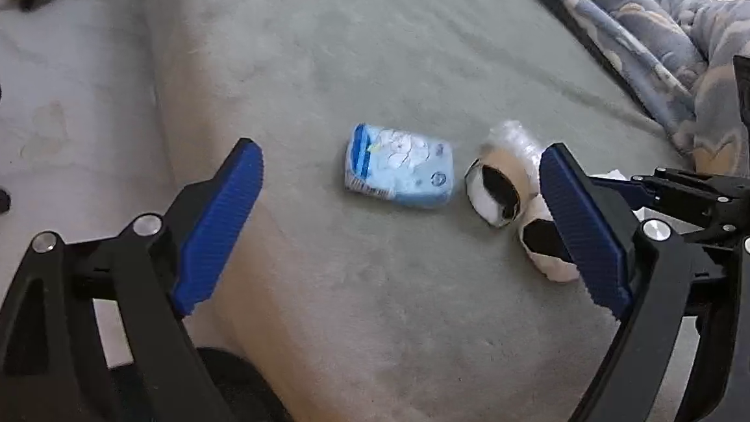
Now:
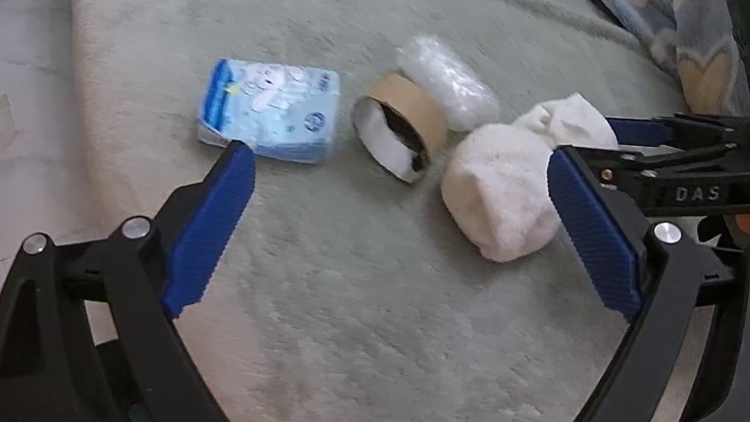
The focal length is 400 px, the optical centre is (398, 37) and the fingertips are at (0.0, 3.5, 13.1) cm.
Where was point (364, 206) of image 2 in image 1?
[468, 243]
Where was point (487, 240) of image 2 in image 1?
[555, 266]
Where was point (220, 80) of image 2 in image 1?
[361, 141]
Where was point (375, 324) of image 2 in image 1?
[476, 324]
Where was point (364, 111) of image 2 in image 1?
[472, 173]
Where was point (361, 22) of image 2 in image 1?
[457, 103]
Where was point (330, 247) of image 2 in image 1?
[445, 270]
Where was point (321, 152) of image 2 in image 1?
[442, 201]
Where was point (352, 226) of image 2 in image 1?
[461, 257]
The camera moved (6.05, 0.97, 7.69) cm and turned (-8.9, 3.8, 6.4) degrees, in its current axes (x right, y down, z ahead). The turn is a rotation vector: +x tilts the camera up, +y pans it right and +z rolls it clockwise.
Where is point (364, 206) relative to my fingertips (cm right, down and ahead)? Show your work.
Same point in image 1: (468, 243)
Lens distortion: too large to triangulate
Estimated depth: about 18.6 cm
Right of the camera: about -1.7 cm
Down from the camera: about 8.4 cm
From the fingertips = (right, down, depth) - fingertips = (-1.7, 8.4, 18.6) - (0.0, 3.5, 13.1) = (-1.7, 4.9, 5.5) cm
Would closing now pinch that exact spot? no
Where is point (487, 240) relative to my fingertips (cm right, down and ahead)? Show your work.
Same point in image 1: (555, 266)
Lens distortion: too large to triangulate
Estimated depth: about 16.0 cm
Right of the camera: about 4.0 cm
Down from the camera: about 9.1 cm
From the fingertips = (right, down, depth) - fingertips = (4.0, 9.1, 16.0) - (0.0, 3.5, 13.1) = (4.0, 5.6, 2.9) cm
Would closing now pinch that exact spot? no
